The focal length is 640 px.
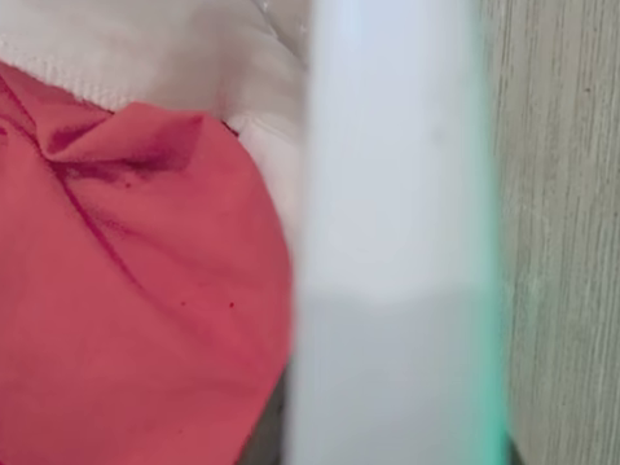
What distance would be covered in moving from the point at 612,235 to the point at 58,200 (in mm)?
154

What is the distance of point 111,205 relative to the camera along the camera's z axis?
6.38 inches

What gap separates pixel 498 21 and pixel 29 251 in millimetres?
146

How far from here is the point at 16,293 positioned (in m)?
0.161

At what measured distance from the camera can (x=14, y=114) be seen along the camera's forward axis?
17.0 cm

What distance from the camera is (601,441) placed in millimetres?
192

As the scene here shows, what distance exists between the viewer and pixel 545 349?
0.194 m

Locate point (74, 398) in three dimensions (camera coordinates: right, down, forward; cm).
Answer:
(-5.6, 4.0, 16.2)

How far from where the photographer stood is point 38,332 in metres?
0.161

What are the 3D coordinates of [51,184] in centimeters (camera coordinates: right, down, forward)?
(-6.3, -1.2, 16.2)

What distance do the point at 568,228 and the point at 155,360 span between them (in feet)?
0.404

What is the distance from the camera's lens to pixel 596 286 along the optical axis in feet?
0.617

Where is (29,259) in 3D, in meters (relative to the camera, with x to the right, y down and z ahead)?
(-0.067, 0.006, 0.161)

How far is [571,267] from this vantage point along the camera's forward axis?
18.9 centimetres

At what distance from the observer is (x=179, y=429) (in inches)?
6.21
